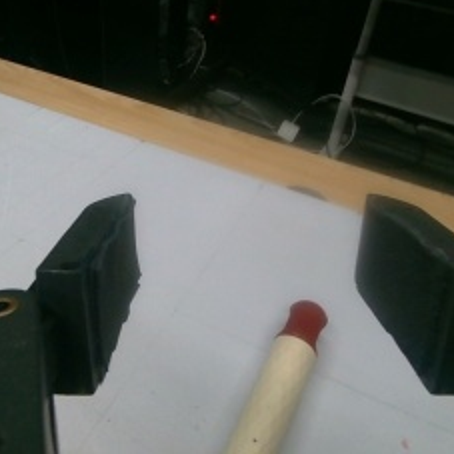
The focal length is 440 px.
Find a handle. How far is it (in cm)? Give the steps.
Location: (281, 381)
Edge pixels: (260, 374), (300, 392)
Size in the image = √((300 − 260)² + (392 − 374)²) = 44 px
Real size ≈ 2.1 cm
Distance = focal length × real size / size in the image = 440 × 2.1 / 44 = 21.0 cm
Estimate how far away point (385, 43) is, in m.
1.429
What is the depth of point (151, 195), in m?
0.343
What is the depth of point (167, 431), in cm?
20.6
